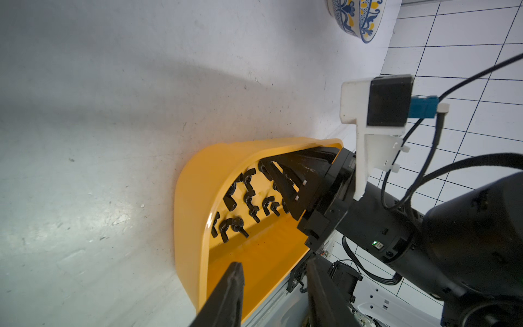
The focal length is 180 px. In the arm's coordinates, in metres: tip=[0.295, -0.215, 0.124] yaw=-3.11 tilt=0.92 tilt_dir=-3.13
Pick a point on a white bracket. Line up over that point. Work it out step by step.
White bracket: pixel (357, 118)
Going straight down, the gripper lands at: (188, 206)
Gap right in the image ≈ 0.099 m
Gap up in the image ≈ 0.053 m
Image right, in the arm's axes = (cos(yaw), sin(yaw)) = (cos(-3.11), sin(-3.11)) = (-1.000, -0.032)
Image up, in the arm's axes = (-sin(yaw), cos(yaw)) = (0.032, -1.000)
Move = gap right × image right + gap up × image up = 0.099 × (-1.000, -0.032) + 0.053 × (0.032, -1.000) = (-0.097, -0.056) m
Target = tip + move = (0.295, -0.215) + (-0.097, -0.056) = (0.198, -0.271) m
Distance to move = √((-0.097)² + (-0.056)²) = 0.112 m
Lined up before moving (within 0.02 m)? 0.112 ≥ 0.02, so no
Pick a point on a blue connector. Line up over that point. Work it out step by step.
Blue connector: pixel (425, 107)
Going straight down, the gripper lands at: (188, 206)
Gap right in the image ≈ 0.113 m
Gap up in the image ≈ 0.062 m
Image right, in the arm's axes = (cos(yaw), sin(yaw)) = (cos(-3.11), sin(-3.11)) = (-1.000, -0.032)
Image up, in the arm's axes = (-sin(yaw), cos(yaw)) = (0.032, -1.000)
Move = gap right × image right + gap up × image up = 0.113 × (-1.000, -0.032) + 0.062 × (0.032, -1.000) = (-0.111, -0.066) m
Target = tip + move = (0.295, -0.215) + (-0.111, -0.066) = (0.184, -0.281) m
Distance to move = √((-0.111)² + (-0.066)²) = 0.129 m
Lined up before moving (within 0.02 m)? 0.129 ≥ 0.02, so no
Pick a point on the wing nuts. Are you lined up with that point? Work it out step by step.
Wing nuts: pixel (233, 225)
Going straight down, the gripper lands at: (188, 206)
Gap right in the image ≈ 0.053 m
Gap up in the image ≈ -0.073 m
Image right, in the arm's axes = (cos(yaw), sin(yaw)) = (cos(-3.11), sin(-3.11)) = (-1.000, -0.032)
Image up, in the arm's axes = (-sin(yaw), cos(yaw)) = (0.032, -1.000)
Move = gap right × image right + gap up × image up = 0.053 × (-1.000, -0.032) + (-0.073) × (0.032, -1.000) = (-0.055, 0.071) m
Target = tip + move = (0.295, -0.215) + (-0.055, 0.071) = (0.240, -0.144) m
Distance to move = √((-0.055)² + 0.071²) = 0.090 m
Lined up (within 0.02 m)? 0.090 ≥ 0.02, so no
